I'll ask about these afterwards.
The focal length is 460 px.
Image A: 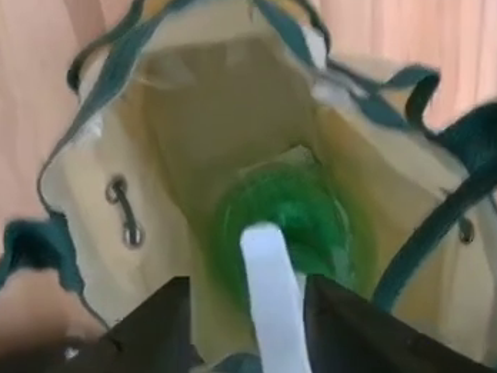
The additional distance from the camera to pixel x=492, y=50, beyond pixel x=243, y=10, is 174mm.
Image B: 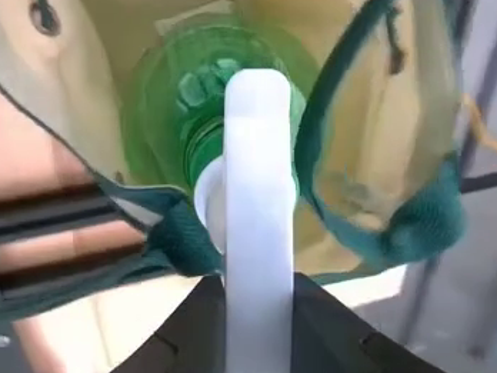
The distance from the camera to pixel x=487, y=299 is 2283mm.
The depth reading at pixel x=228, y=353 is 88mm.
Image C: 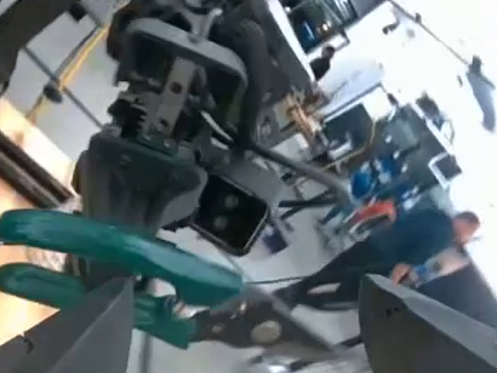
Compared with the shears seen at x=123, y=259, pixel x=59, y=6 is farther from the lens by 402mm.
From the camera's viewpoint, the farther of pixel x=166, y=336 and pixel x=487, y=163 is pixel x=487, y=163.
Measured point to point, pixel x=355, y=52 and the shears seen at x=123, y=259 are 5977mm apart.
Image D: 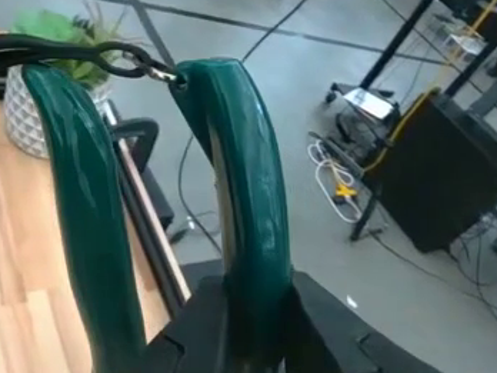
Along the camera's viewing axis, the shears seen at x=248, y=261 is 89mm out.
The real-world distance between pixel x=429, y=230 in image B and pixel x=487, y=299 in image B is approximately 2422mm.
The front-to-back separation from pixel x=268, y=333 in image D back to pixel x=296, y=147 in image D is 2549mm.
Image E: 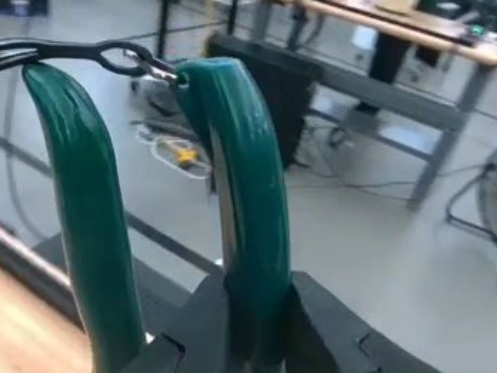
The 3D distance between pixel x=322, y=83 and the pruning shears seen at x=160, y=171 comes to 960mm.
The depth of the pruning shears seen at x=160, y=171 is 2347mm.
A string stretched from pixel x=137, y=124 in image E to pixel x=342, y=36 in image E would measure 2796mm.
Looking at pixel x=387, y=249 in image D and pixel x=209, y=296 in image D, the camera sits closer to pixel x=209, y=296 in image D.
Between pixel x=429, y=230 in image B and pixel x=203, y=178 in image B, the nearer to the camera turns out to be pixel x=203, y=178 in image B.
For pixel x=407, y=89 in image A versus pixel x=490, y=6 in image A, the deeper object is pixel x=490, y=6 in image A.
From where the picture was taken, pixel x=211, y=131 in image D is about 89mm away.
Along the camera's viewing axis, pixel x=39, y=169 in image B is 266mm out.
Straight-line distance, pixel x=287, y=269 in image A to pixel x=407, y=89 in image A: 76mm.
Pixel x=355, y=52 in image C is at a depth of 5774mm.
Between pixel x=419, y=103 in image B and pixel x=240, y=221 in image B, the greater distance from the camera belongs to pixel x=419, y=103 in image B.
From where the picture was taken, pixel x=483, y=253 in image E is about 2340mm away.
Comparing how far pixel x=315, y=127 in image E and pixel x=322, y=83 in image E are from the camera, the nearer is pixel x=322, y=83 in image E.
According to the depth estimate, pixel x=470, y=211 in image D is 2268mm from the camera.
